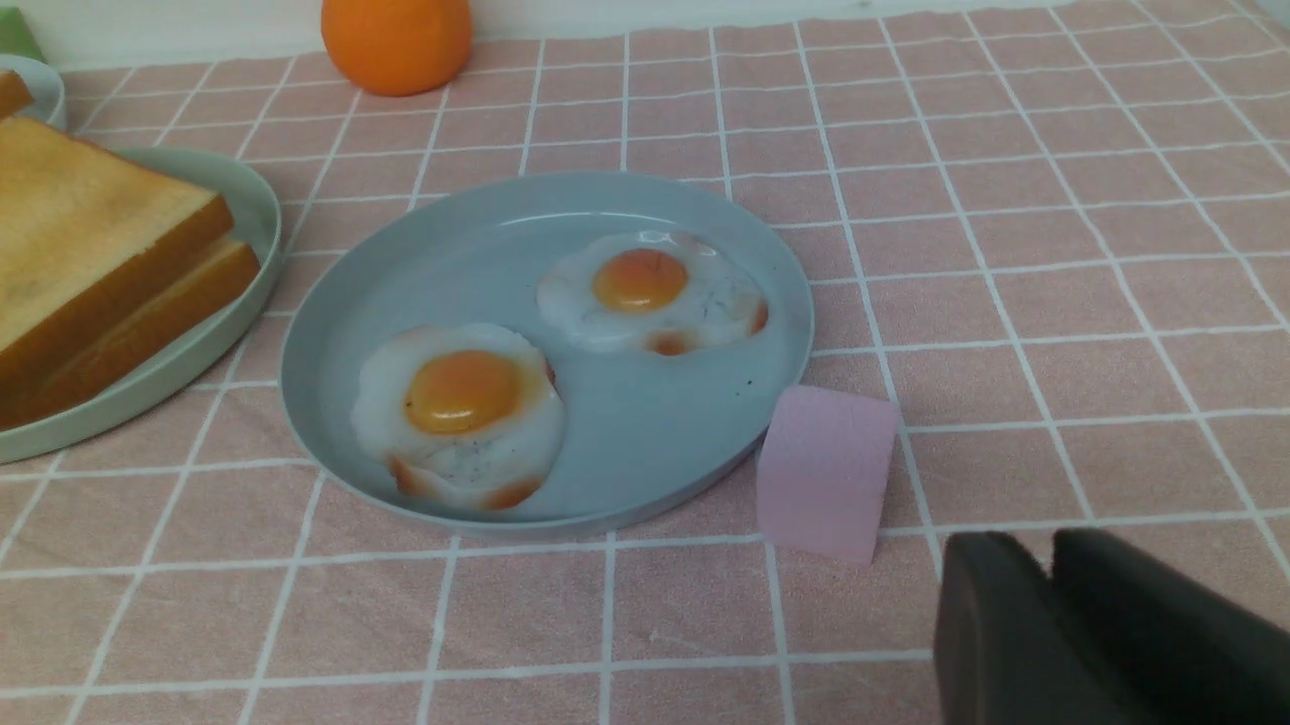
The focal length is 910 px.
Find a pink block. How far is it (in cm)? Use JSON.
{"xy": [825, 467], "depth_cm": 24.9}
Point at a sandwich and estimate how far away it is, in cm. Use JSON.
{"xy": [91, 263], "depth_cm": 32.1}
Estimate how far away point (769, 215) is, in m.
0.392
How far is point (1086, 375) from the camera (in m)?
0.313
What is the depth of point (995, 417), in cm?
30.3
